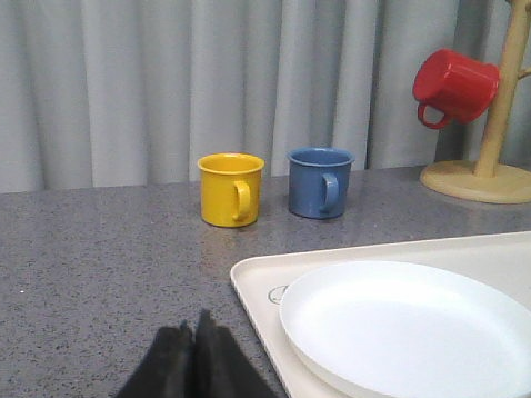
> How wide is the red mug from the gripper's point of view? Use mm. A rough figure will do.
96
